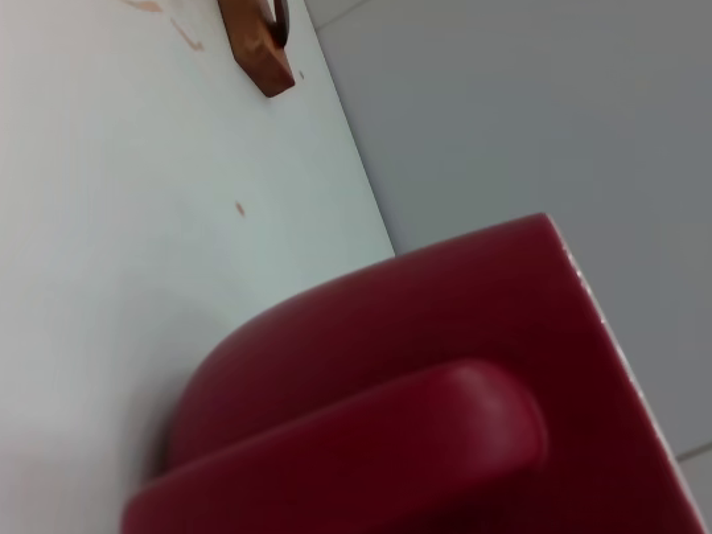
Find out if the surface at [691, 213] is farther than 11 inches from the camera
Yes.

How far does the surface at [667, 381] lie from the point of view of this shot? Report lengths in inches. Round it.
The camera is 16 inches from the surface at [667, 381].

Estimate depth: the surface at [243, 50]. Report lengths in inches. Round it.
Roughly 13 inches from the viewpoint.

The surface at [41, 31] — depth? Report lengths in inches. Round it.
Maybe 7 inches.

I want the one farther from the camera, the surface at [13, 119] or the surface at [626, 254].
The surface at [626, 254] is further.

